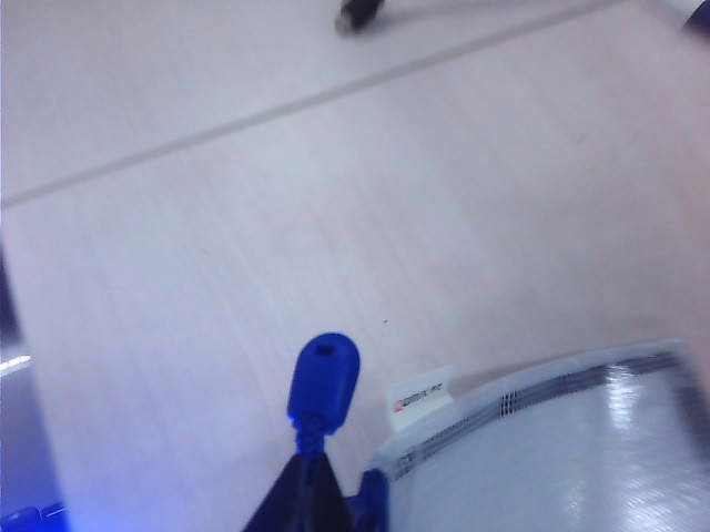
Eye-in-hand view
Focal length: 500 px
From the lens, the spot at pixel (x=71, y=113) is about 32.3 centimeters away.
The range from the camera to the spot at pixel (x=473, y=499) is 24.4 centimeters.
In camera coordinates, the spot at pixel (x=24, y=420) has a depth of 25.5 centimeters.
The 3D distance between the spot at pixel (x=71, y=113) and the spot at pixel (x=174, y=149) comes to 7.2 centimeters.
Judging by eye, the spot at pixel (x=47, y=98) is 32.7 centimeters from the camera.
Given the spot at pixel (x=174, y=149) and the spot at pixel (x=693, y=417), the farther one from the lens is the spot at pixel (x=174, y=149).
The spot at pixel (x=47, y=98) and the spot at pixel (x=149, y=39) are 7.7 centimeters apart.
The estimated depth of the spot at pixel (x=149, y=39) from the camera is 34.7 centimeters.
